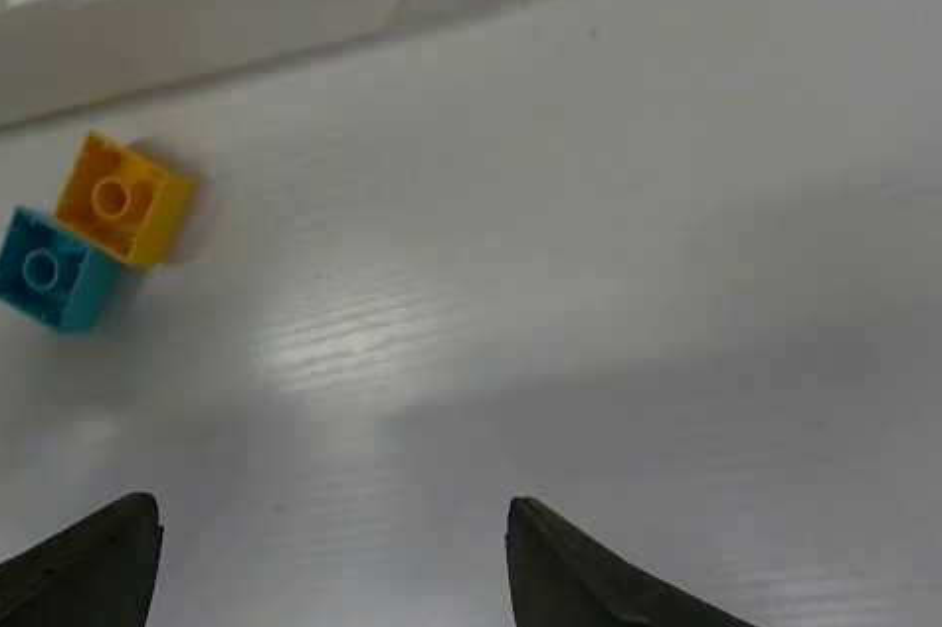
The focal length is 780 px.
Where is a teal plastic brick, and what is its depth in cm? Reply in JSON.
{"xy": [54, 277], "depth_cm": 25.3}
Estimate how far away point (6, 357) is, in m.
0.28
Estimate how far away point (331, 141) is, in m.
0.25
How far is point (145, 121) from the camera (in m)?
0.26
